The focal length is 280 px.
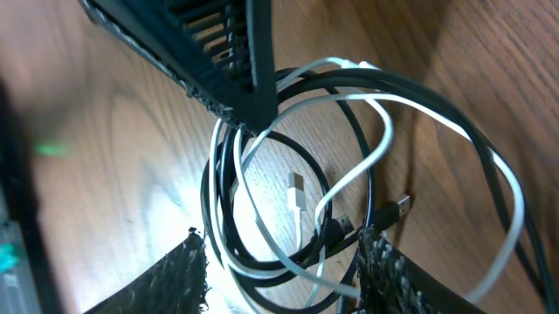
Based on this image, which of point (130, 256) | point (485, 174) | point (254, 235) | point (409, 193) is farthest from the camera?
point (130, 256)

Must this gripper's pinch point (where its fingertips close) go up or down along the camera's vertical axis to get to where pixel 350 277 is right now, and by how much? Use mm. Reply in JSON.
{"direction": "down", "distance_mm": 53}

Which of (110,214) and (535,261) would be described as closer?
(535,261)

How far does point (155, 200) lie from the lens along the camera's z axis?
27.4 cm

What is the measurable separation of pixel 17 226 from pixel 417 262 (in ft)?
1.380

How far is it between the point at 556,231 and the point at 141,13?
9.68 inches

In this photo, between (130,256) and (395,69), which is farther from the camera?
(130,256)

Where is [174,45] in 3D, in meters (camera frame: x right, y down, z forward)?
(-0.031, -0.034, 0.086)

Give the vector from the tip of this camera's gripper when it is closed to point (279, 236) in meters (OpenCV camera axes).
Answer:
(0.003, 0.031, 0.135)

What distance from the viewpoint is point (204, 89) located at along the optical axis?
98 millimetres

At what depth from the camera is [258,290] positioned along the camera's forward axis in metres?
0.230

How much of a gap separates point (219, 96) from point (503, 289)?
8.30 inches

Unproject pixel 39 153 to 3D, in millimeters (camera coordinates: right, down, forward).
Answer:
(-286, -3, 338)

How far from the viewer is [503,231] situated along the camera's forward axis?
182 mm

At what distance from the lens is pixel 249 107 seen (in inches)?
4.35

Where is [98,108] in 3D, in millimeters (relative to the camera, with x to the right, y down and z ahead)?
(-199, -53, 313)

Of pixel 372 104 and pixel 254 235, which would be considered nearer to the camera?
pixel 372 104

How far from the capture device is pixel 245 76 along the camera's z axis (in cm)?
10.8

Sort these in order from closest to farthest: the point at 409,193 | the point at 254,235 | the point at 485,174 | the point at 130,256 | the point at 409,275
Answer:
the point at 409,275
the point at 485,174
the point at 409,193
the point at 254,235
the point at 130,256

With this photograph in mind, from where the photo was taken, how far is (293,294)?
0.729ft

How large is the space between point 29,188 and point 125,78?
0.612ft

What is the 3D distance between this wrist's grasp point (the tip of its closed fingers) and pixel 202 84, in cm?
6.4

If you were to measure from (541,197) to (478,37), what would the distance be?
0.375ft

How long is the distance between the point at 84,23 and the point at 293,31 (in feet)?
0.867

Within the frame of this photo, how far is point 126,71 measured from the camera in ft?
0.997

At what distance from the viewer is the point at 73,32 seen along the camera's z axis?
1.111 ft

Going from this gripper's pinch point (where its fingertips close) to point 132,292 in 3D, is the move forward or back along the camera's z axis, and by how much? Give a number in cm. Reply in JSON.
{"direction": "back", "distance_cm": 3.2}
